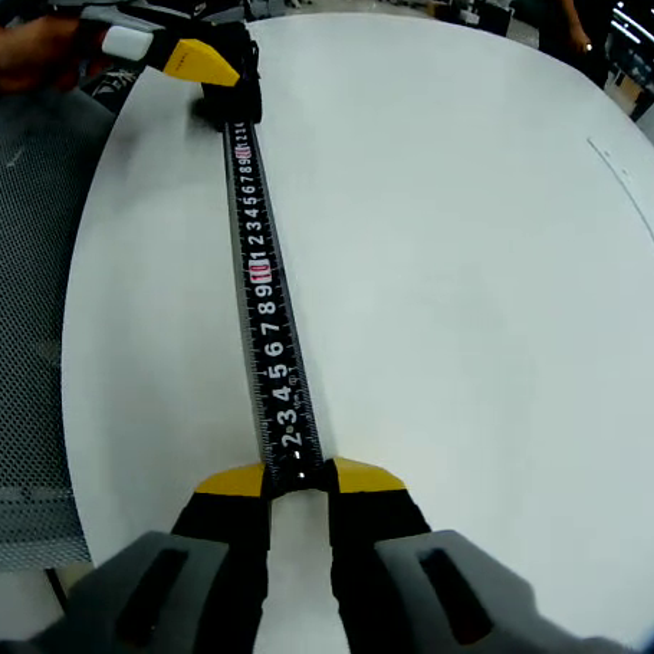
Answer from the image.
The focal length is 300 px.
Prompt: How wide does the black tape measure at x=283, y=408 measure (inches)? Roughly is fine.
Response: 1 in.

